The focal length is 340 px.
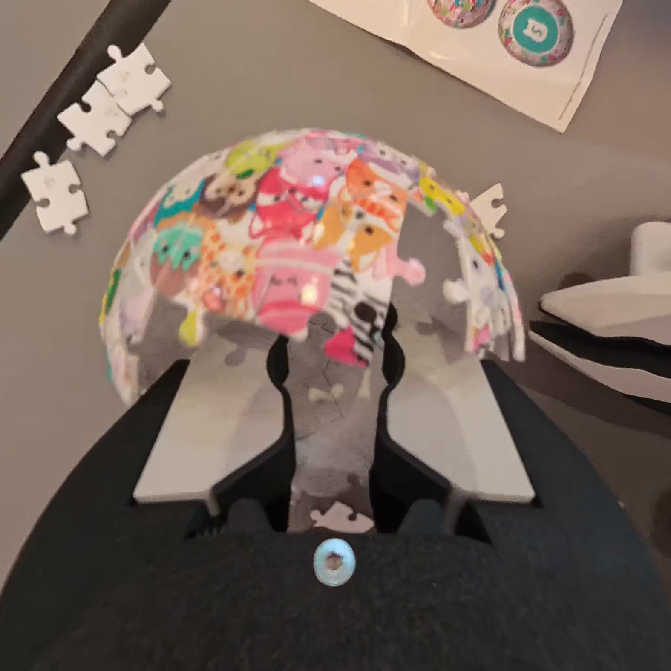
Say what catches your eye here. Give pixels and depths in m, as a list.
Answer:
- grey counter (240,60): 0.181 m
- half-built puzzle ball (311,251): 0.065 m

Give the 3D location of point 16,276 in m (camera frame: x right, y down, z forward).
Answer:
(-0.168, -0.032, 0.183)

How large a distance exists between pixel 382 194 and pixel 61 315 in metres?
0.195

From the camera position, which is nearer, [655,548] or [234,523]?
[234,523]

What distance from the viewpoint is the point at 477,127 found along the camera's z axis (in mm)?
192

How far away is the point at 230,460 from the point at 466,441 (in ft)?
0.157

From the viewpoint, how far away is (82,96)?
177 mm

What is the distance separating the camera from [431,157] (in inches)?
7.55

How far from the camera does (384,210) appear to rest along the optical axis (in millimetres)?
70

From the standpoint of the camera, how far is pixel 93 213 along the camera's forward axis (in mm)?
183

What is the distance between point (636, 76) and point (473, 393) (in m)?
0.249

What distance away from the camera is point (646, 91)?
19.6 centimetres

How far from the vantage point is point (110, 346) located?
8.2 centimetres

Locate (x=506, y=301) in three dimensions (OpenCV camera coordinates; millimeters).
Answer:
(45, -9, 89)

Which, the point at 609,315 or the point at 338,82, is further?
the point at 338,82

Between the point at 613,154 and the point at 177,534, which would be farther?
the point at 613,154

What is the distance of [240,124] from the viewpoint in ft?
0.603
